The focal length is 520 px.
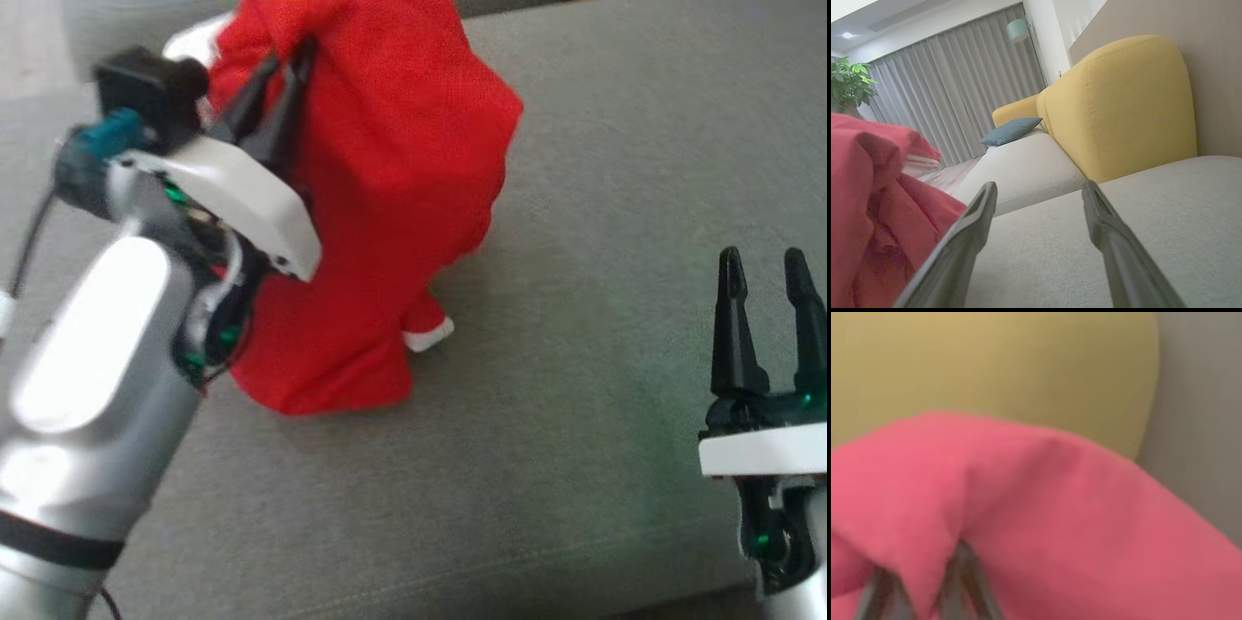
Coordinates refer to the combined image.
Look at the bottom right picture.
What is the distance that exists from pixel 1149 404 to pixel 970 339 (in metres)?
0.300

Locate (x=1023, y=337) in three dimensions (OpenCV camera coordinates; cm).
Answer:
(-1.7, -14.7, 61.6)

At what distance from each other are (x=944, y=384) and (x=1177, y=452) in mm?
371

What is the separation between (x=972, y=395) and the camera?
63.9 centimetres

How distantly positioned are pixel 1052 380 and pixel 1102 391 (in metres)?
0.089

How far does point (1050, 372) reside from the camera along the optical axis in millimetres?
628

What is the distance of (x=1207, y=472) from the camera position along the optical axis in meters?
0.806

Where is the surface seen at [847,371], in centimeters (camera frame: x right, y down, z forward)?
(-31.8, -16.3, 84.4)

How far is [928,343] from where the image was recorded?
0.690 meters

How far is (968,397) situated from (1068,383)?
0.122 m

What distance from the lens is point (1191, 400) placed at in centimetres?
80.6

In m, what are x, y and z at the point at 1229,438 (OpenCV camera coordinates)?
(0.260, -0.035, 0.778)

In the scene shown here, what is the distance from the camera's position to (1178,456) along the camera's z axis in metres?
0.831

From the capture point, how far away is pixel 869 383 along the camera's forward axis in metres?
0.795

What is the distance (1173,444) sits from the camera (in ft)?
2.731

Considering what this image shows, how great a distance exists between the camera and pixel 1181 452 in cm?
82.6
